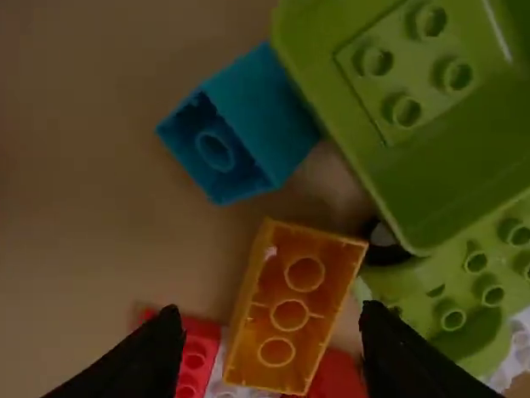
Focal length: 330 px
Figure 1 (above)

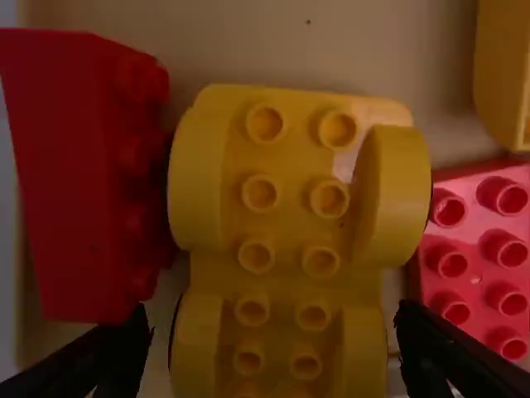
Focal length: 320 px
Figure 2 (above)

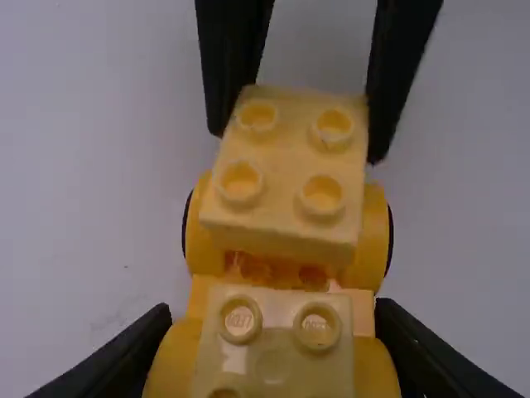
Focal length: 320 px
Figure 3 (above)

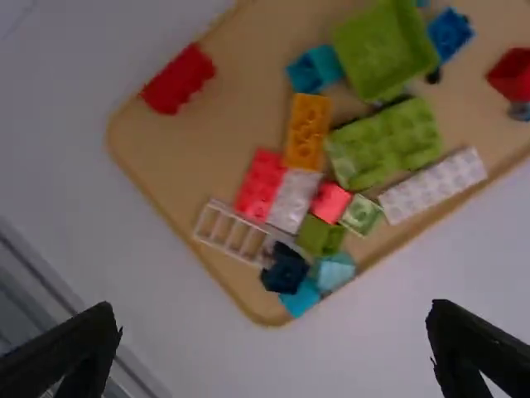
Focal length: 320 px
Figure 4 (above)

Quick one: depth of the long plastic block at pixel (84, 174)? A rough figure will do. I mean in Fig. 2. about 7cm
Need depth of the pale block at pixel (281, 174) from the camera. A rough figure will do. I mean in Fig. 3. about 7cm
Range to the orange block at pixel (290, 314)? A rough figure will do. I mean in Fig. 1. about 11cm
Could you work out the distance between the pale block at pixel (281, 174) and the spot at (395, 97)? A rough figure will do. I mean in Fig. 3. about 3cm
